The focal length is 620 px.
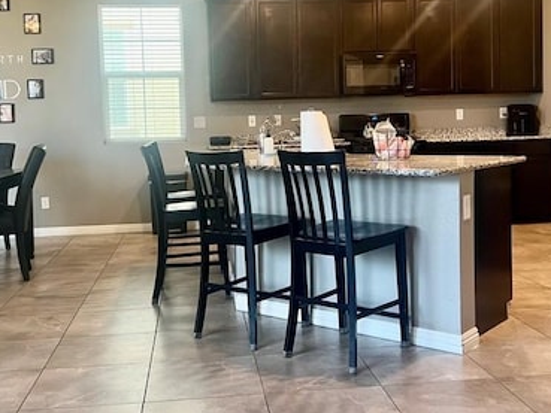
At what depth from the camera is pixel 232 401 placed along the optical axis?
261 cm

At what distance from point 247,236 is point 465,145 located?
12.6ft

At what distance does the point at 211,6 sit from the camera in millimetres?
6232

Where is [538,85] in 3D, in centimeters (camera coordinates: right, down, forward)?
(278, -128, 659)

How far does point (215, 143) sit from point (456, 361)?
3.94 metres

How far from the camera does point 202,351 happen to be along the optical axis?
3.19 m

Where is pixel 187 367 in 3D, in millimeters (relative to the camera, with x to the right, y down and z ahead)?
(-413, 748, 2984)

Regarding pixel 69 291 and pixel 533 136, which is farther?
pixel 533 136

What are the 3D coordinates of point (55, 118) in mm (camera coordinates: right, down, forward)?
(-2268, -911, 6344)

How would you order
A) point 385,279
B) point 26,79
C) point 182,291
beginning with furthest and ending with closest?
point 26,79 > point 182,291 > point 385,279

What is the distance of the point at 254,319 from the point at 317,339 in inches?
14.8

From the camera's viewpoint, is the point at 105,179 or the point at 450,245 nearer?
the point at 450,245

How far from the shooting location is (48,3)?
6.18 metres

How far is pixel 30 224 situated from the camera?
5.25 meters

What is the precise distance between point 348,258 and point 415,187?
0.57 metres

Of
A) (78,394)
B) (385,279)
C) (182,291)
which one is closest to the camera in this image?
(78,394)

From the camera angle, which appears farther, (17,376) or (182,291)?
(182,291)

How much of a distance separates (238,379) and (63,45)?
15.2 feet

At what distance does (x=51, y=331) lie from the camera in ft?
11.6

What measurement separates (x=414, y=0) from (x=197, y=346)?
15.3 feet

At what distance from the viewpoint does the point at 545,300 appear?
12.8ft

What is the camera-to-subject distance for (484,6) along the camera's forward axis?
254 inches

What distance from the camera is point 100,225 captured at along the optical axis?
6.56m
